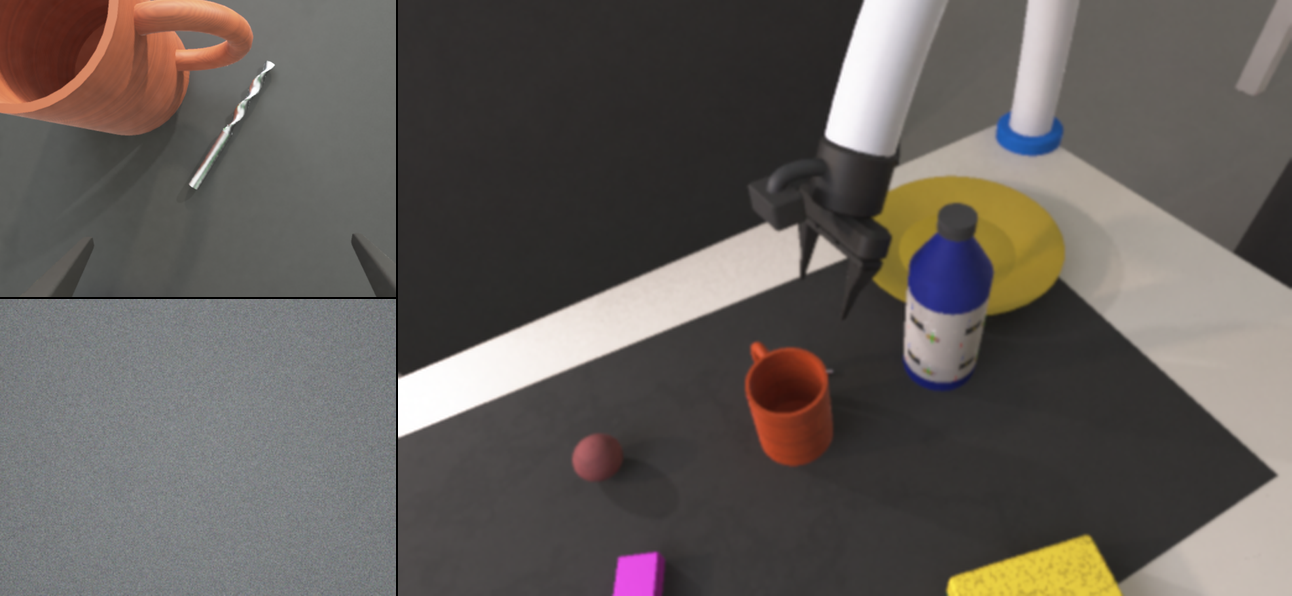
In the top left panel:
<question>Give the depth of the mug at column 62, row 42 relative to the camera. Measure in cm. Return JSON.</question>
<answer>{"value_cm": 18}</answer>
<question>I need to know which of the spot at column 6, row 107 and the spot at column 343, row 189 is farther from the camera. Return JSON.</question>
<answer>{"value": "spot at column 343, row 189"}</answer>
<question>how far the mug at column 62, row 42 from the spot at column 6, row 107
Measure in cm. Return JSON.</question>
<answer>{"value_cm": 8}</answer>
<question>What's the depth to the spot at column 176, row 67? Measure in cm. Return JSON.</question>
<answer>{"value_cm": 16}</answer>
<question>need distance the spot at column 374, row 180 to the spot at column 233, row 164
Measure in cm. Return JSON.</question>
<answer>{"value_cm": 7}</answer>
